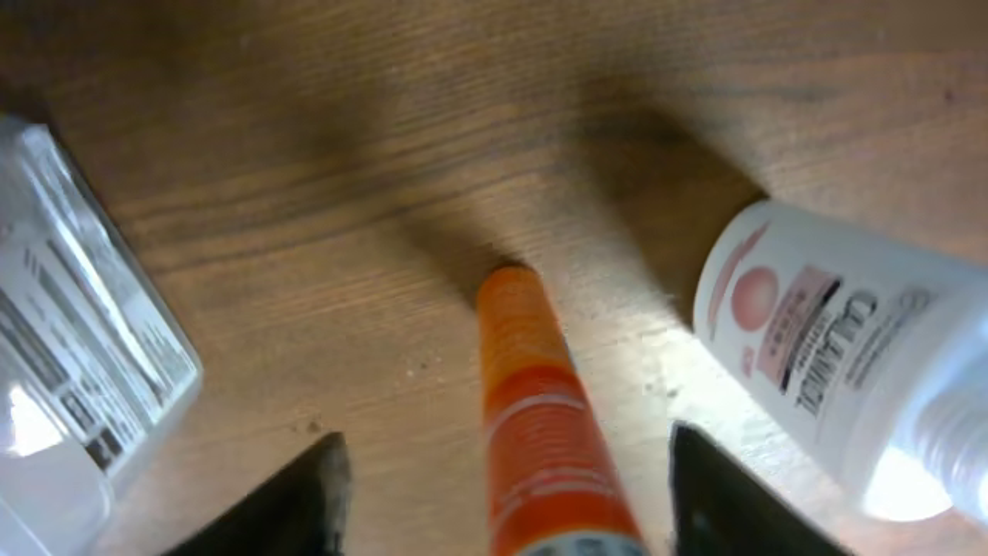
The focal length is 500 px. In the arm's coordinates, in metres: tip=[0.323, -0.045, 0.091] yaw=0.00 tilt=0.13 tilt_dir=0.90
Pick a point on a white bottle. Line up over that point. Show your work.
White bottle: pixel (835, 346)
Spot straight below the gripper: (469, 282)
Offset right in the image ~ 0.091 m
Offset up in the image ~ 0.006 m, after correcting for the viewing angle (in raw pixels, the point is below the landing spot)
Image right, in the arm's axes = (cos(yaw), sin(yaw)) = (cos(0.00), sin(0.00)) = (1.000, 0.000)
Image up, in the arm's axes = (-sin(yaw), cos(yaw)) = (0.000, 1.000)
Move = offset right * image right + offset up * image up = 0.091 * (1.000, 0.000) + 0.006 * (0.000, 1.000) = (0.091, 0.006) m
New position = tip + move = (0.323, -0.045) + (0.091, 0.006) = (0.414, -0.039) m
Distance to move = sqrt(0.091**2 + 0.006**2) = 0.091 m
Lined up before moving (within 0.02 m)? 0.091 >= 0.02, so no
